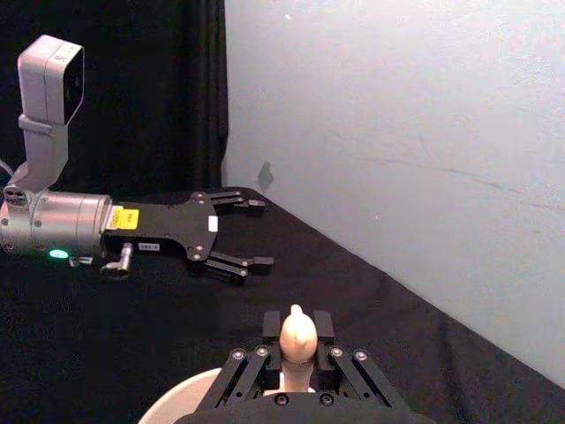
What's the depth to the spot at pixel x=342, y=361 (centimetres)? I'd say 12.9 centimetres.
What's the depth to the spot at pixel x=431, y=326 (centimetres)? I'd say 41.4 centimetres.
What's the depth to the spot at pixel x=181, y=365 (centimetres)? I'd say 33.5 centimetres.
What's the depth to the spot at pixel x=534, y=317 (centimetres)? I'd say 36.5 centimetres.
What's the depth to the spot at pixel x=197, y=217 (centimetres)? I'd say 32.8 centimetres.
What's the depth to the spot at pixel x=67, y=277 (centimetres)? I'd say 44.8 centimetres.
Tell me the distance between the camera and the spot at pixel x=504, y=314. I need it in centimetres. It's 39.2 centimetres away.
